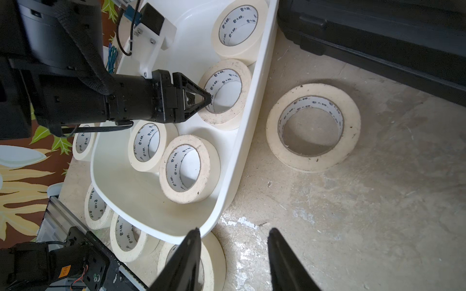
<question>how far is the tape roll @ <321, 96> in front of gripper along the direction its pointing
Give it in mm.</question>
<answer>165mm.</answer>
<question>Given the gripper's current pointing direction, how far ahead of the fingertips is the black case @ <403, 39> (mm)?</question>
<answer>132mm.</answer>
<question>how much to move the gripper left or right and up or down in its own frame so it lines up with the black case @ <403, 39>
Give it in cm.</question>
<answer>17.4cm right, 10.3cm up.</answer>
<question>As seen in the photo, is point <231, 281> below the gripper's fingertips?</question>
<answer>Yes.</answer>
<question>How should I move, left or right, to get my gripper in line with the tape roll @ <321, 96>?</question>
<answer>Right.</answer>
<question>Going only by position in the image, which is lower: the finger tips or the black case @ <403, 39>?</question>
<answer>The finger tips.</answer>
